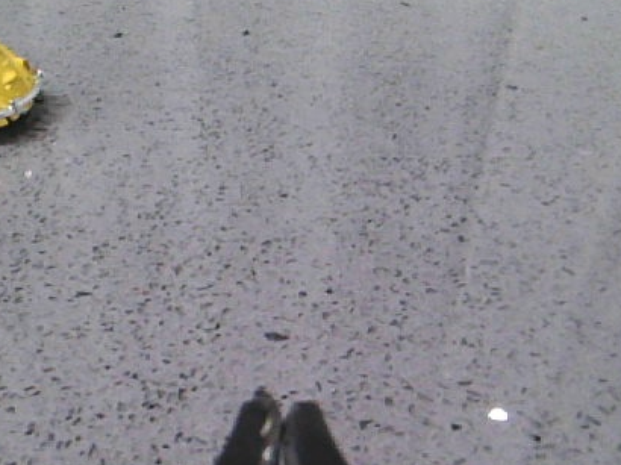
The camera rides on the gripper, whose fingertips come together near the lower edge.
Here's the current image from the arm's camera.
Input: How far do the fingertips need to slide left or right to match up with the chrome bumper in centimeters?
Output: left by 9.1 cm
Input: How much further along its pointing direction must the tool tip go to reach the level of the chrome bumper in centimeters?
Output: 16.9 cm
